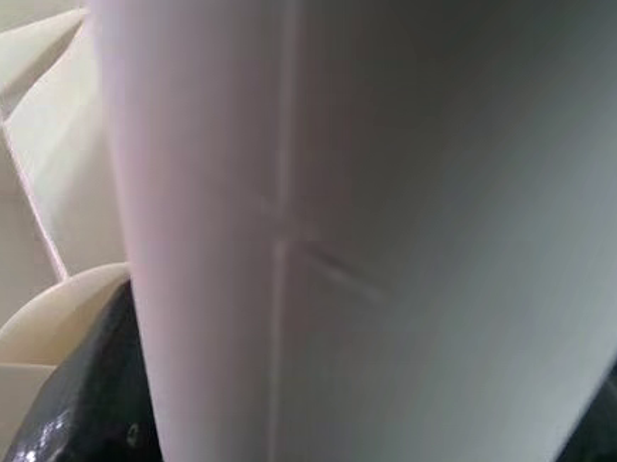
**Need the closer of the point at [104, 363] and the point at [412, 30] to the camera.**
The nearer one is the point at [412, 30].

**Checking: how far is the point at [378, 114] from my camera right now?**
It's 4 cm away.

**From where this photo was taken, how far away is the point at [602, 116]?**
Its depth is about 4 cm.

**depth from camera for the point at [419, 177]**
The point at [419, 177] sits about 4 cm away.

